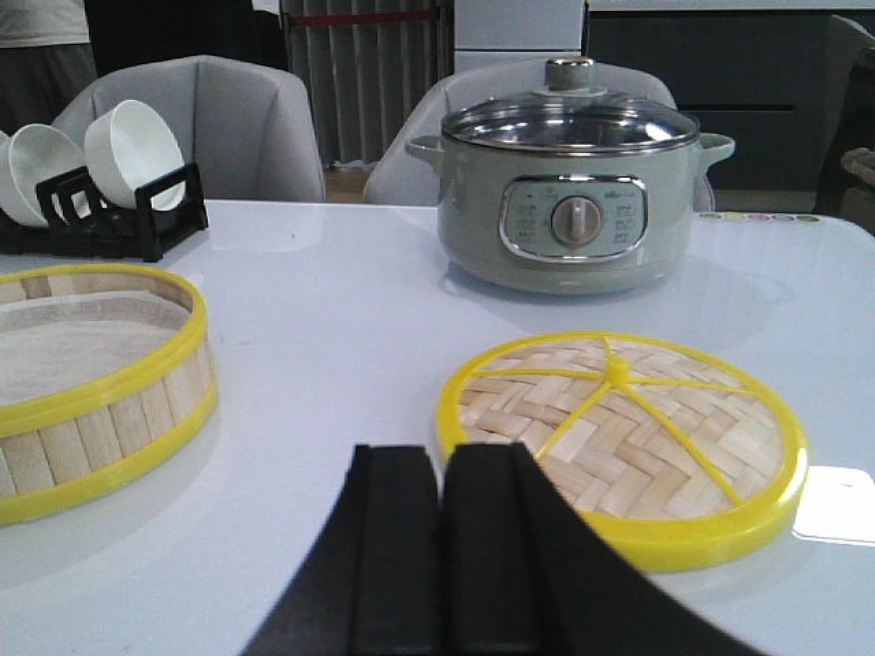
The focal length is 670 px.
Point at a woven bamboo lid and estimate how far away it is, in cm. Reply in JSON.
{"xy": [670, 447], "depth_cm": 36.7}
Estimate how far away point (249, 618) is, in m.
0.311
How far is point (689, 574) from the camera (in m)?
0.331
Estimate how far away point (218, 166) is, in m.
1.055
